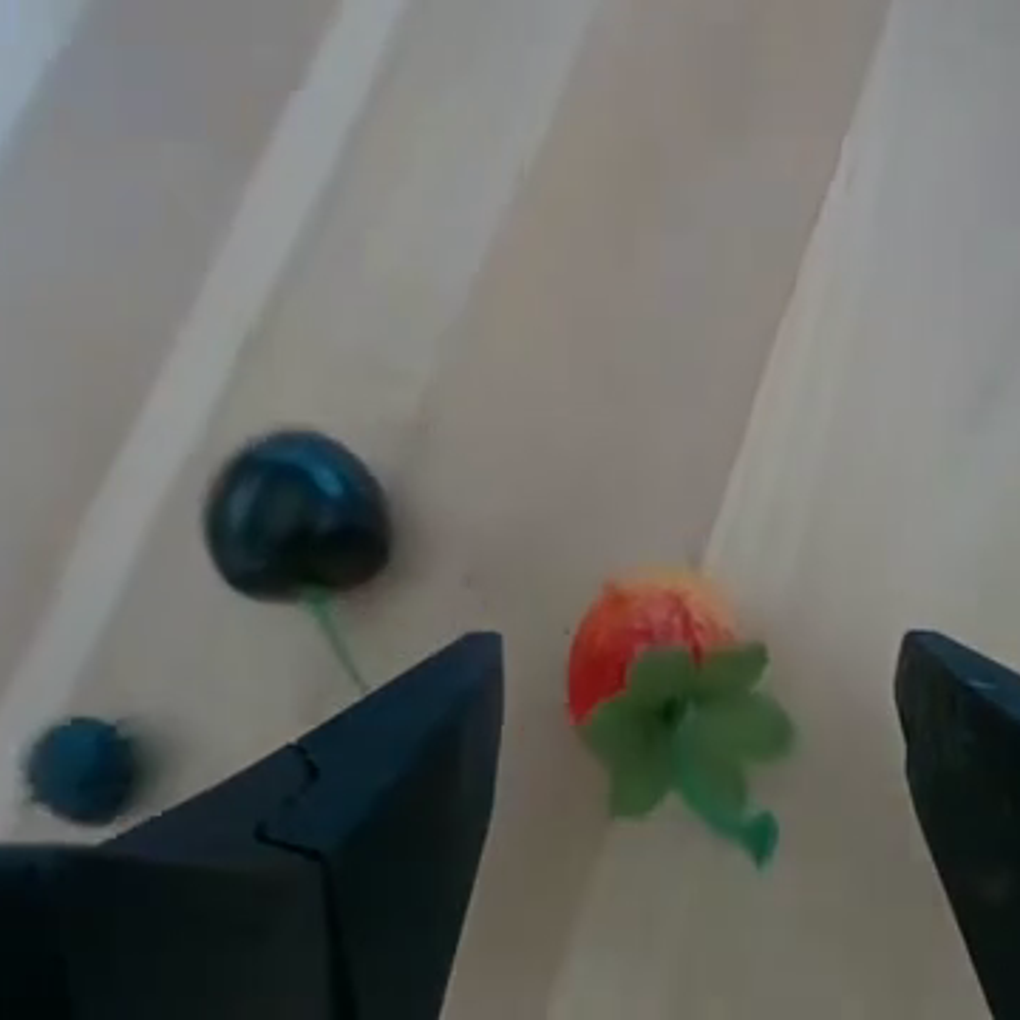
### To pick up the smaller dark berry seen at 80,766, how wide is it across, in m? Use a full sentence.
To grasp the smaller dark berry seen at 80,766, the gripper must open about 0.015 m.

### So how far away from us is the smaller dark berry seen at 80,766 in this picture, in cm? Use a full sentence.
The smaller dark berry seen at 80,766 appears at a camera distance of 12.2 cm.

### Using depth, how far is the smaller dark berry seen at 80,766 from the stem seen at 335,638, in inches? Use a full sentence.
The smaller dark berry seen at 80,766 and the stem seen at 335,638 are 1.5 in apart.

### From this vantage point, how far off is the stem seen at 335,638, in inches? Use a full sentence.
From the lens, the stem seen at 335,638 is about 5.1 in away.

